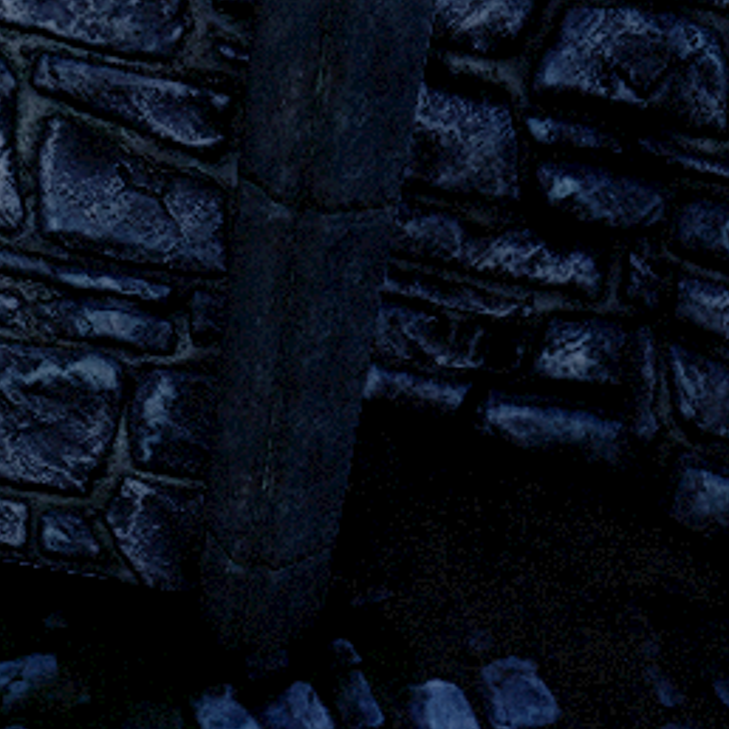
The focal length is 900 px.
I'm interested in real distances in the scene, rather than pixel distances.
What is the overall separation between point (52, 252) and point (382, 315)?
2.17 m

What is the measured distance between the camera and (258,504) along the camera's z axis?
3170 millimetres

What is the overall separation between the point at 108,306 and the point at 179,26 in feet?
3.16

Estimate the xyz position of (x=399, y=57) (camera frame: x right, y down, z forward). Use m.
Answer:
(0.11, -0.84, 2.46)

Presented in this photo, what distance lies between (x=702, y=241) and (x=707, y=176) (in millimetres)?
317

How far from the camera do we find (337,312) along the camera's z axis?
9.25ft

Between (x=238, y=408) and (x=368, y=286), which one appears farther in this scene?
(x=238, y=408)

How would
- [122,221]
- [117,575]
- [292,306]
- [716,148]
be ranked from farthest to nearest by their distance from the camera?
[716,148] → [117,575] → [122,221] → [292,306]

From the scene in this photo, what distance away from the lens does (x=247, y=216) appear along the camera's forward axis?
9.09ft

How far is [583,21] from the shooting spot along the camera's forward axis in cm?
426

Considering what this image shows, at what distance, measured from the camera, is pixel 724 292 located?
4.20 metres

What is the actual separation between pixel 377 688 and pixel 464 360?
1944mm

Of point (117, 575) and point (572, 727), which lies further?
point (117, 575)

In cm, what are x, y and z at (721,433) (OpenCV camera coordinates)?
(180, 35, 433)

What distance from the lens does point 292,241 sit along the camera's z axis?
8.78 ft

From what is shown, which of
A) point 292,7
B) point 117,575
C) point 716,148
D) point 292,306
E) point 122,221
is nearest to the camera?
point 292,7

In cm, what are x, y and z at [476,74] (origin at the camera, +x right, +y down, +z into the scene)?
(57, -146, 445)

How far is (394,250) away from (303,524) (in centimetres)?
201

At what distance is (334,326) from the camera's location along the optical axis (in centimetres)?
284

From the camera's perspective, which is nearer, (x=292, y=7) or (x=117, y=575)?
(x=292, y=7)

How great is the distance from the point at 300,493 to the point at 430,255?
78.6 inches

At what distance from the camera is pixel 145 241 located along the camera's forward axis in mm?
3010

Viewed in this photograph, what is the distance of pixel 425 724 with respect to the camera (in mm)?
3424
